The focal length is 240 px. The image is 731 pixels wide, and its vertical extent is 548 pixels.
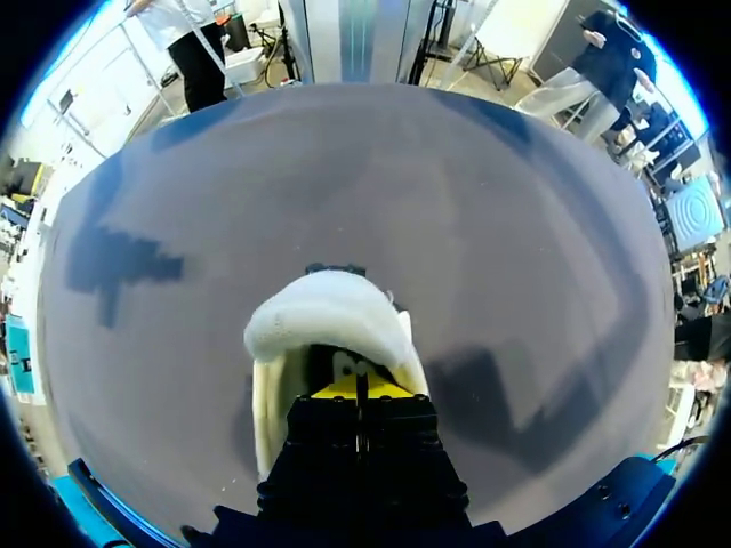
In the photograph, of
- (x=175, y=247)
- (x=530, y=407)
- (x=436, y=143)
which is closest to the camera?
(x=530, y=407)

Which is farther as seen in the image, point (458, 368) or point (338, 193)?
point (338, 193)

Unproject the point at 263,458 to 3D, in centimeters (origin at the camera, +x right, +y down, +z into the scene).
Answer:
(-4.4, 7.9, 7.8)

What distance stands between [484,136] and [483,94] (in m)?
1.924

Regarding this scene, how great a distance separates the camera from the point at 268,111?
21.9cm

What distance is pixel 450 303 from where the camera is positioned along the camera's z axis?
0.176 meters

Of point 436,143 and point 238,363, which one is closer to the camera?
point 238,363

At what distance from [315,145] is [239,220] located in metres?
0.102

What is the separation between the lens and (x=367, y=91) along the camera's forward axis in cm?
22.9

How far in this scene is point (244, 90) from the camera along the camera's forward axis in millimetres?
1221

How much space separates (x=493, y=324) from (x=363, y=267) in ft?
0.378

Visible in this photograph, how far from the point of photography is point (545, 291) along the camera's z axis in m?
0.181

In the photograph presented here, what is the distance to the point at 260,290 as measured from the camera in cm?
17.4

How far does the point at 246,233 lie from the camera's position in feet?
0.604

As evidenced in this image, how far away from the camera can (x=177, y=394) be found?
0.151 meters

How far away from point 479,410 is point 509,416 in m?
0.036

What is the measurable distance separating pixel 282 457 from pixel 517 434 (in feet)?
0.683

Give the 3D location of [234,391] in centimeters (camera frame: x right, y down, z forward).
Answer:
(-10.1, 8.8, 15.6)

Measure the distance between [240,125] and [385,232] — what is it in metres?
0.219

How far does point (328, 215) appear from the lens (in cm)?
18.9

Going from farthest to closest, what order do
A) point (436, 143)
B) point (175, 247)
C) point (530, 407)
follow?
point (436, 143)
point (175, 247)
point (530, 407)

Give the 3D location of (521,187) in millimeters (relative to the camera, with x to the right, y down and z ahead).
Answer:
(169, -98, 205)
